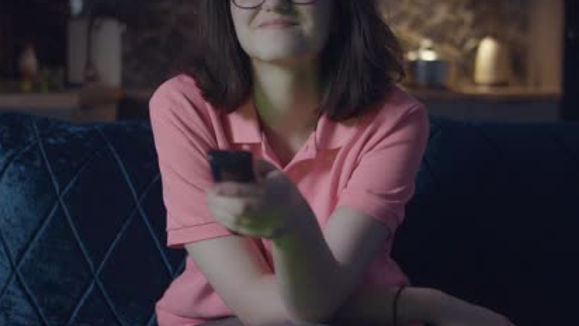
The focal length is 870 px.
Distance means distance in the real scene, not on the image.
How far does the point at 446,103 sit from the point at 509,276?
248 centimetres

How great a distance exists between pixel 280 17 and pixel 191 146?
218 millimetres

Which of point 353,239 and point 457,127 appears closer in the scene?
point 353,239

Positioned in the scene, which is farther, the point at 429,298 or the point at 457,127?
the point at 457,127

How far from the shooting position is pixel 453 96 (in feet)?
12.7

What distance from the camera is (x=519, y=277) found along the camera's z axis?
4.83 feet

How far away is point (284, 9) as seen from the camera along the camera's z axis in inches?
46.6

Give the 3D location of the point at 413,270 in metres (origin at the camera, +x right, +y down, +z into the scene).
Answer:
(0.21, 0.18, 1.47)

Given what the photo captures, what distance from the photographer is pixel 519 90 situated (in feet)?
13.4

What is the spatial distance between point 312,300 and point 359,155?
0.28 meters

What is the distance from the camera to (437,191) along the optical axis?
1.50 metres

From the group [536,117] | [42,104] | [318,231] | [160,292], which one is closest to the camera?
[318,231]

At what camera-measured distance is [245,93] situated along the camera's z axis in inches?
50.8

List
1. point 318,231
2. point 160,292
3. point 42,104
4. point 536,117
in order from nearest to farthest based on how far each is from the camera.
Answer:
1. point 318,231
2. point 160,292
3. point 42,104
4. point 536,117

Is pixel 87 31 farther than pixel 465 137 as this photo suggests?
Yes

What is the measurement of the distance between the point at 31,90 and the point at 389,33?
2069 mm

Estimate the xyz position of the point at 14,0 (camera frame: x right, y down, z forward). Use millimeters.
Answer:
(-1363, -805, 4287)

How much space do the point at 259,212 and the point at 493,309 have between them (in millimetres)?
755

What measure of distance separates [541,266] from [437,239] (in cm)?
18

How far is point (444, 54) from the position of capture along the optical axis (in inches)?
177

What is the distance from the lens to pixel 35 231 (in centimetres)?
151

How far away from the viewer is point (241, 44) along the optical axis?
129 centimetres

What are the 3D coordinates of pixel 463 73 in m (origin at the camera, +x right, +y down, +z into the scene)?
(0.91, -0.47, 4.50)
